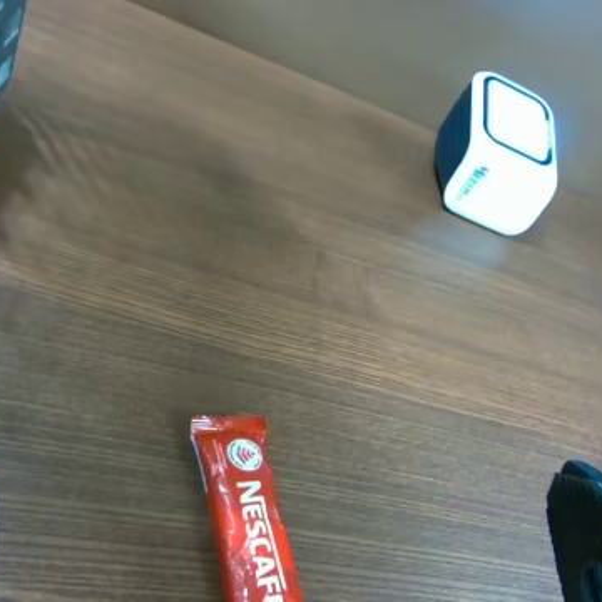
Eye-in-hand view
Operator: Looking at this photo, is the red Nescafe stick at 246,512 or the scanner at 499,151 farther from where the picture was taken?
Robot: scanner
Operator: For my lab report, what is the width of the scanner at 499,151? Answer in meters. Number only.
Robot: 0.122
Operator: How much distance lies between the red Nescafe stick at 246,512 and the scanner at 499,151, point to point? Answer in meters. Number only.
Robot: 0.368
